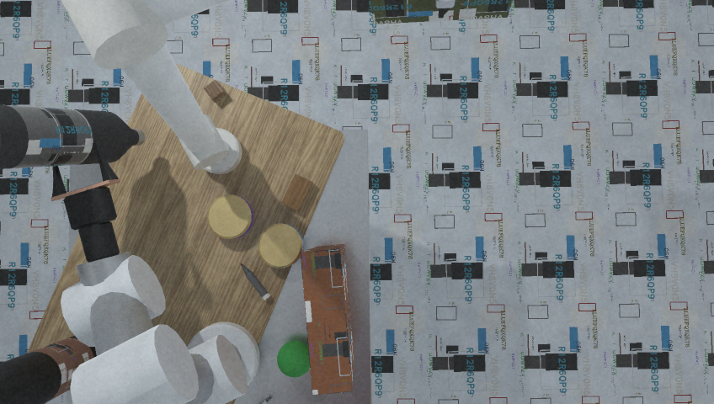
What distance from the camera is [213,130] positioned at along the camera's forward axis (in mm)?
946

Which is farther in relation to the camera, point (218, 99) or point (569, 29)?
point (569, 29)

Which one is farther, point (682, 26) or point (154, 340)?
point (682, 26)

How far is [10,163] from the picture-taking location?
74.9 cm

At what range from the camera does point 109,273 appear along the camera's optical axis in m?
0.846

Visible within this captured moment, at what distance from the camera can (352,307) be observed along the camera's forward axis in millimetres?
1077

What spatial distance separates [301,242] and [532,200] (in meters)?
0.962

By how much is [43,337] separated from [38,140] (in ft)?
1.612

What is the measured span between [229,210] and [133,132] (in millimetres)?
220

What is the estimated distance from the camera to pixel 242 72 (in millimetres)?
1764

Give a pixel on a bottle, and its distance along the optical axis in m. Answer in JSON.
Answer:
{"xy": [61, 136], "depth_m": 0.805}

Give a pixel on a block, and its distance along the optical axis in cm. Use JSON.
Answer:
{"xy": [297, 192], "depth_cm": 106.7}

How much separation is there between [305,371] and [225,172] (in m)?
0.407

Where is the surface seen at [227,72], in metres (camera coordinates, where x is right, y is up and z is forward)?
(-0.413, 0.413, 1.764)

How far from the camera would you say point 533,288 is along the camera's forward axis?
5.673ft

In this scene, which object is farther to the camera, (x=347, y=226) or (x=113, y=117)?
(x=347, y=226)

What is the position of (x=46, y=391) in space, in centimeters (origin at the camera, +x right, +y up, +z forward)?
(-49.1, -30.0, 87.4)

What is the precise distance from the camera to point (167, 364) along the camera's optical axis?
679 millimetres

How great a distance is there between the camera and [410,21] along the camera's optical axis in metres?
0.890
